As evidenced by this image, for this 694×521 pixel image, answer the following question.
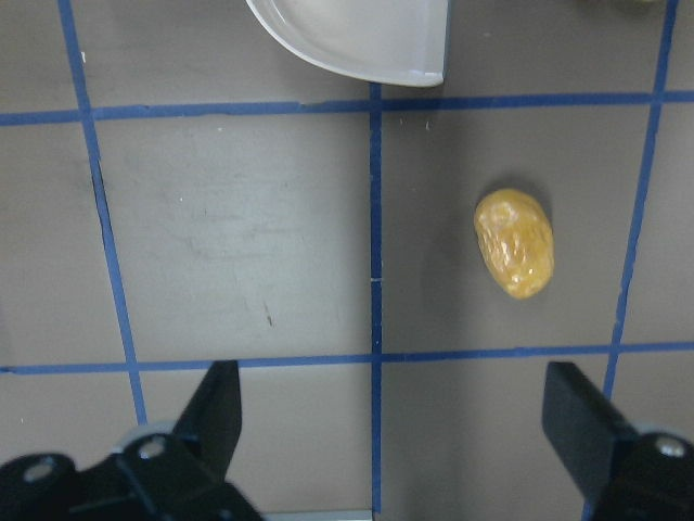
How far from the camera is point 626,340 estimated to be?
507mm

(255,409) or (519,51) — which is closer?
(519,51)

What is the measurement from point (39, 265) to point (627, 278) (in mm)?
546

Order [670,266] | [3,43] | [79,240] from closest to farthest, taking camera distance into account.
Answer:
[3,43] → [79,240] → [670,266]

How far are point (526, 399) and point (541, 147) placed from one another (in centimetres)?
25.8

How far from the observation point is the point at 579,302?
49.2 centimetres

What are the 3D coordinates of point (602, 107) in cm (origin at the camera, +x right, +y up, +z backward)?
(21.0, 12.8, -43.2)

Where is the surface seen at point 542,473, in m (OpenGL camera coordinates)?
(0.206, -0.238, -0.558)

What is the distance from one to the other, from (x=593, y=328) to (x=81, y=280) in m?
0.490

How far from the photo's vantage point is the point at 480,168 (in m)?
0.445

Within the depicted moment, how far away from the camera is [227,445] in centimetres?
12.9

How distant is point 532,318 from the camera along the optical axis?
1.625 ft

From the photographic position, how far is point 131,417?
513 millimetres

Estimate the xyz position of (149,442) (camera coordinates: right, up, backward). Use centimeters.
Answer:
(-4.1, -3.6, -10.0)

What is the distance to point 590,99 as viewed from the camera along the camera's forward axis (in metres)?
0.429

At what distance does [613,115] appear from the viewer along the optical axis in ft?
1.425

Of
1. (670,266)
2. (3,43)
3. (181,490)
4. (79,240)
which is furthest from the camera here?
(670,266)

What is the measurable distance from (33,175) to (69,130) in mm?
52

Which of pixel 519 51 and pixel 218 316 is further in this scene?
pixel 218 316

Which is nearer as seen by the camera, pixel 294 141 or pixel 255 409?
pixel 294 141

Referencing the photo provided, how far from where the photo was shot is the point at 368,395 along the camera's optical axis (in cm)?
51.5

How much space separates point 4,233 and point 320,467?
1.242 ft

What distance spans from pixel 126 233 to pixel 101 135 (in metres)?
0.086
